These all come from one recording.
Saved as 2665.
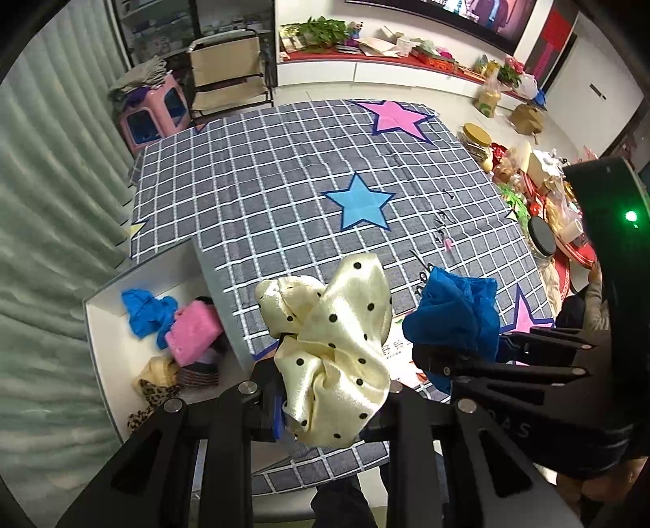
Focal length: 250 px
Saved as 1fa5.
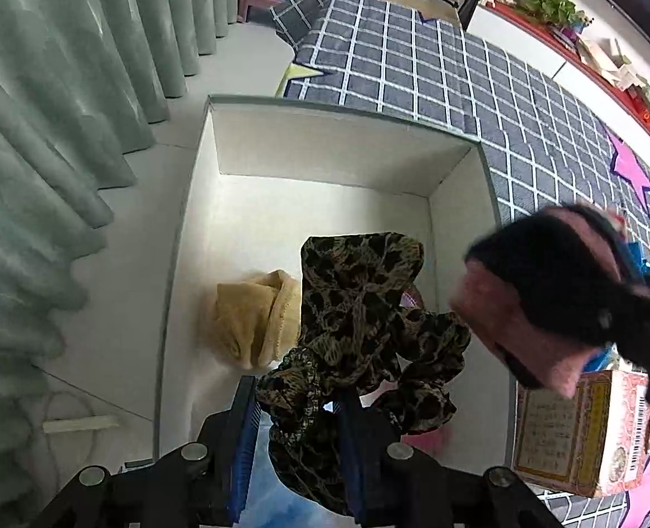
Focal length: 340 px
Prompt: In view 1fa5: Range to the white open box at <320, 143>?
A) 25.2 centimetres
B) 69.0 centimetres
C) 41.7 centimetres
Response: A

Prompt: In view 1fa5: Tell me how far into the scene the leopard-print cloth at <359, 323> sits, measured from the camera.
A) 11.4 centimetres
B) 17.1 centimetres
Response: A

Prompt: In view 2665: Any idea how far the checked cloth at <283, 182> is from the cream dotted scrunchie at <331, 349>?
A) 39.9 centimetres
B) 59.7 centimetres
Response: A

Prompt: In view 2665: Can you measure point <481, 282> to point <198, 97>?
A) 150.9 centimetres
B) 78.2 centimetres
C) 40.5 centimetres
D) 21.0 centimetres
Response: A

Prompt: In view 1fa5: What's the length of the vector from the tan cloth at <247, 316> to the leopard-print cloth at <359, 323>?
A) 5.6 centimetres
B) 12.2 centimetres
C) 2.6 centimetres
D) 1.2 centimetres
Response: B

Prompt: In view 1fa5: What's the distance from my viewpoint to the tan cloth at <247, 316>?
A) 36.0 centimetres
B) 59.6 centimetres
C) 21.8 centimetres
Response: C

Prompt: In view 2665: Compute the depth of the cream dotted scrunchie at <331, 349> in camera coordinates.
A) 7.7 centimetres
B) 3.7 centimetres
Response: A

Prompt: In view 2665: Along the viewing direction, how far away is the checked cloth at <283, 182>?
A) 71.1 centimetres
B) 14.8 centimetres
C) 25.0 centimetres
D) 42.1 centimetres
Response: D

